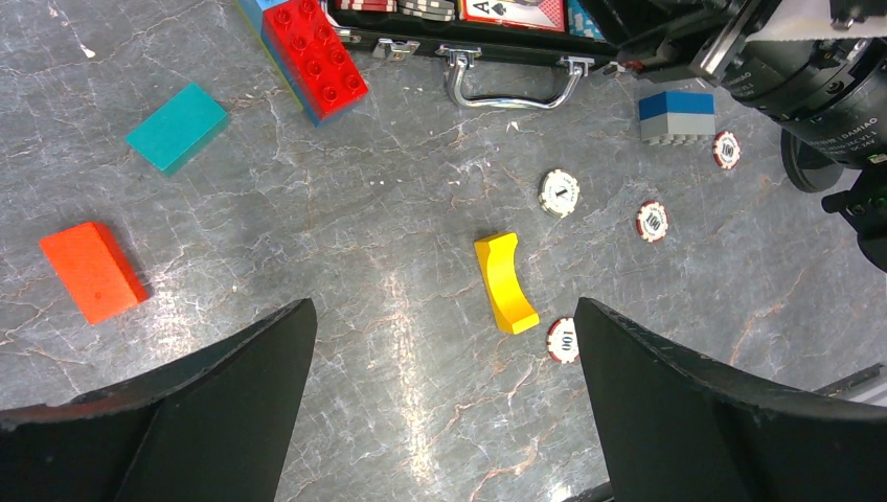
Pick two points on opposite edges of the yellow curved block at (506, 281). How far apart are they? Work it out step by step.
Real size ≈ 7.7 cm
Endpoints: (494, 236), (520, 332)
Apparent size = √((520 - 494)² + (332 - 236)²) = 99 px
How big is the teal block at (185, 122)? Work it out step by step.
Real size ≈ 4.9 cm
Endpoints: (146, 158), (211, 99)
Apparent size = √((211 - 146)² + (158 - 99)²) = 88 px
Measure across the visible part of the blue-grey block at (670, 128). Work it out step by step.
Real size ≈ 7.0 cm
Endpoints: (640, 128), (714, 128)
Apparent size = 714 - 640 = 74 px
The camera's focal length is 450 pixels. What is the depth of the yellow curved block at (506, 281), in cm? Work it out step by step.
Distance = focal length × real size / apparent size = 450 × 7.7 / 99 = 35.0 cm
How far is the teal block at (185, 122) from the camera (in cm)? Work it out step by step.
Distance = focal length × real size / apparent size = 450 × 4.9 / 88 = 25.1 cm
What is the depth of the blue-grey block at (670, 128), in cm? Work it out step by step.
Distance = focal length × real size / apparent size = 450 × 7.0 / 74 = 42.6 cm
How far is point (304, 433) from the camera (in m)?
0.309
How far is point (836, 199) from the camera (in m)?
0.231
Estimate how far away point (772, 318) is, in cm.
52.3
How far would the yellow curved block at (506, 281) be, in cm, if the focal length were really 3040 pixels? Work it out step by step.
Distance = focal length × real size / apparent size = 3040 × 7.7 / 99 = 236.4 cm
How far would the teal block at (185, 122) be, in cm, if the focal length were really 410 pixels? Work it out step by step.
Distance = focal length × real size / apparent size = 410 × 4.9 / 88 = 22.8 cm
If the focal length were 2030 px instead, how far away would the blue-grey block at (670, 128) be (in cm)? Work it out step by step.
Distance = focal length × real size / apparent size = 2030 × 7.0 / 74 = 192.0 cm
